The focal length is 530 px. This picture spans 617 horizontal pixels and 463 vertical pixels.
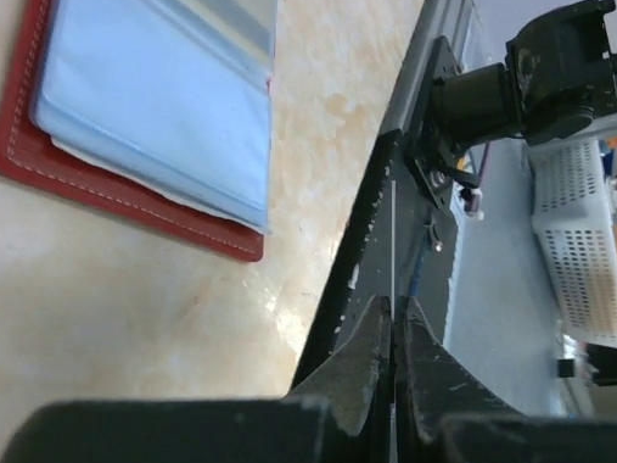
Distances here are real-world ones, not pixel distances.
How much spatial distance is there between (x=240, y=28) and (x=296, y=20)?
2.70 inches

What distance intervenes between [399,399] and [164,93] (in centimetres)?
14.7

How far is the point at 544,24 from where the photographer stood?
0.367m

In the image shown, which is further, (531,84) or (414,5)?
(414,5)

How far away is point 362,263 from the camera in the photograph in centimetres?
30.0

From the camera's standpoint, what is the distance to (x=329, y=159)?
295mm

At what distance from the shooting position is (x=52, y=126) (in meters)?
0.154

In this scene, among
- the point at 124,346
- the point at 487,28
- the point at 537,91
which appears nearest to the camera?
the point at 124,346

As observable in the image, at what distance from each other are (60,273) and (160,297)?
0.113 ft

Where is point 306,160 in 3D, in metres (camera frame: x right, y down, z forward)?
(0.000, -0.036, 0.273)

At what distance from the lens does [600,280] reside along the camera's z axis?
0.731 metres

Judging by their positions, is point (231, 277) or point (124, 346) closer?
point (124, 346)

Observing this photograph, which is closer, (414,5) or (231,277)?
(231,277)

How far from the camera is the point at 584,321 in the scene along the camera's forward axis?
2.665 ft

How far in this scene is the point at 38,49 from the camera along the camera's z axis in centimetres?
16.1

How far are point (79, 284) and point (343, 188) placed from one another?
0.550 feet

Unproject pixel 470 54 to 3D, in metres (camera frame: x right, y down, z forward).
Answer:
(0.191, -0.210, 0.601)

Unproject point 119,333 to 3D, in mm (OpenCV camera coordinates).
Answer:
(-56, 31, 170)

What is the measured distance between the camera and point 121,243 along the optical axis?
0.176m

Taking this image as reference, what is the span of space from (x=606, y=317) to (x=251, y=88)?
0.765 metres

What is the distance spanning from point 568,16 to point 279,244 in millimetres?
285

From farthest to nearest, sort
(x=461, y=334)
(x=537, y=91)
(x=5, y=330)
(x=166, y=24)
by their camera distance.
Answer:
(x=461, y=334)
(x=537, y=91)
(x=166, y=24)
(x=5, y=330)

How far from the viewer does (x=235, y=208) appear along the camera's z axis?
0.687 ft
